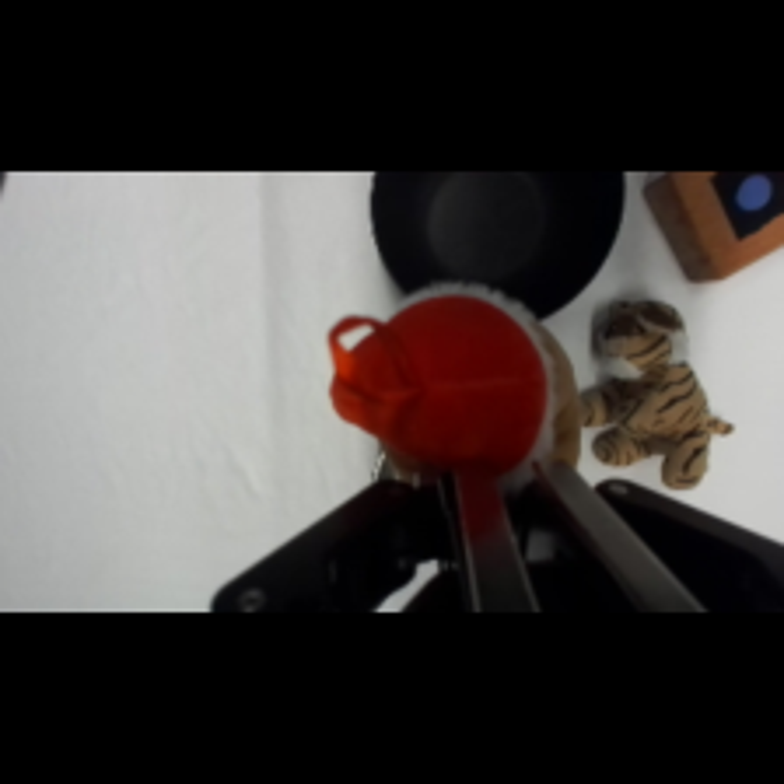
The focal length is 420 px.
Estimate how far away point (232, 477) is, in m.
0.421
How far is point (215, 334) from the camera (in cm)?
39.8
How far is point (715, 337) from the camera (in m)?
0.358
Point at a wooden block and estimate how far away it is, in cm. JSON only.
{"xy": [705, 218], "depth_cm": 31.0}
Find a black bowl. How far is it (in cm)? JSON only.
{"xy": [537, 239], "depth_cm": 35.4}
